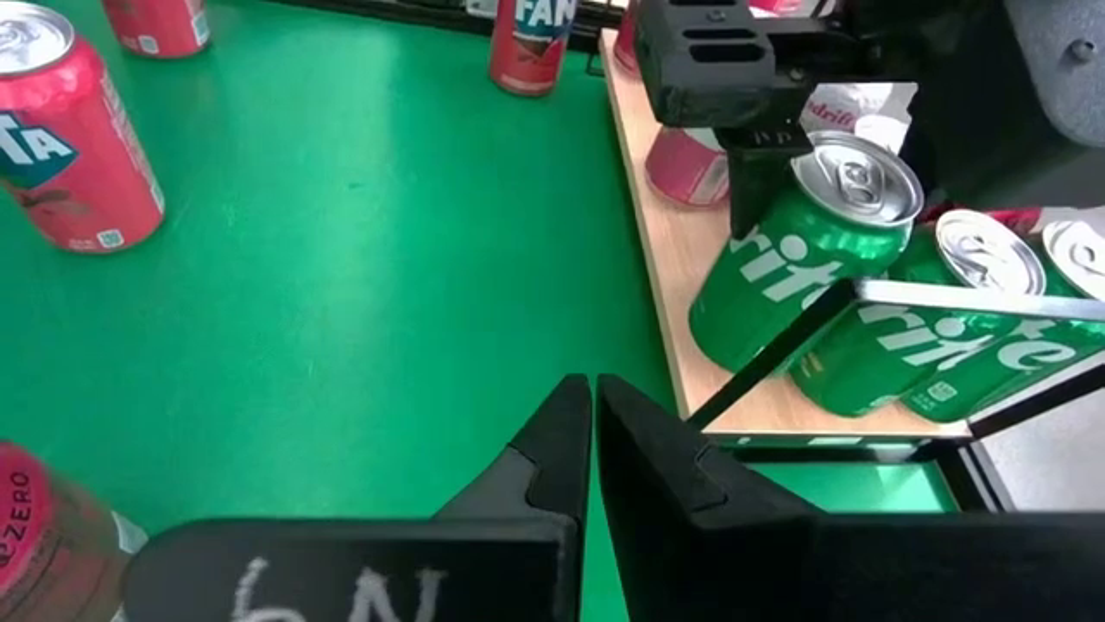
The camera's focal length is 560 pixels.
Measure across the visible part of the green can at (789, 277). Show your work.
Real span ≈ 12.7 cm
Edge pixels: (723, 366), (885, 153)
Apparent span = sqrt((885 - 723)^2 + (366 - 153)^2) = 268 px
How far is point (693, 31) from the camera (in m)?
0.167
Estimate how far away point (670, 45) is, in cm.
16.4
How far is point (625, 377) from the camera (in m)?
0.370
